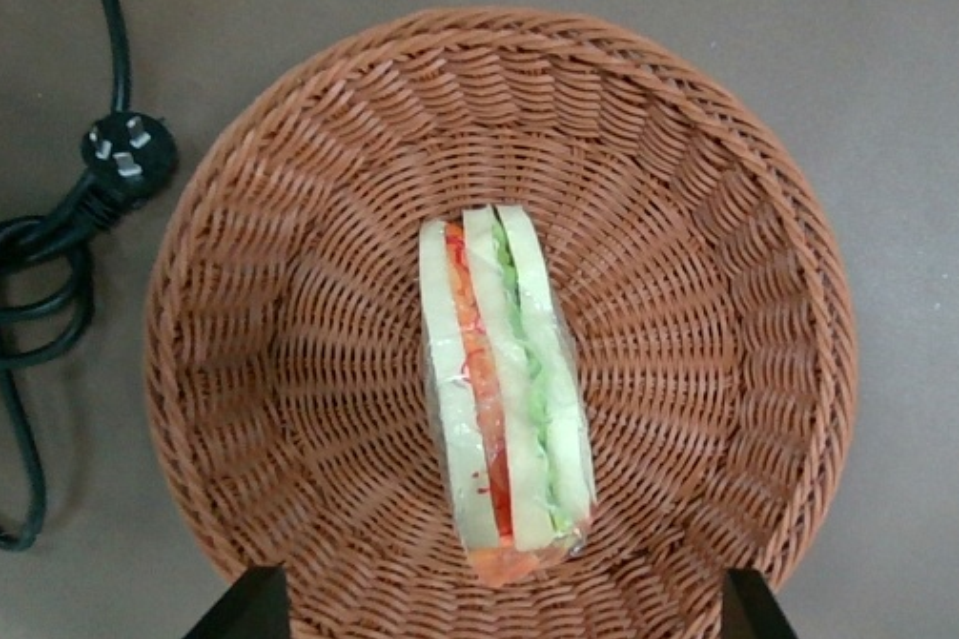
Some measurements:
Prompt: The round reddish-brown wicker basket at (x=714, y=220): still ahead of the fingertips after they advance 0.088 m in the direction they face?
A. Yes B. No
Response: A. Yes

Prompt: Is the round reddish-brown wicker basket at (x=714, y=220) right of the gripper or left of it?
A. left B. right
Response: B. right

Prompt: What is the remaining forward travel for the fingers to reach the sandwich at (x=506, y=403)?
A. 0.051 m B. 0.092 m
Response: B. 0.092 m

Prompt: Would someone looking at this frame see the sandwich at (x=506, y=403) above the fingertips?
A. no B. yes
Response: B. yes

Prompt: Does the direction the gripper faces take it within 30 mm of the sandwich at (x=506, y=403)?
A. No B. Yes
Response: B. Yes

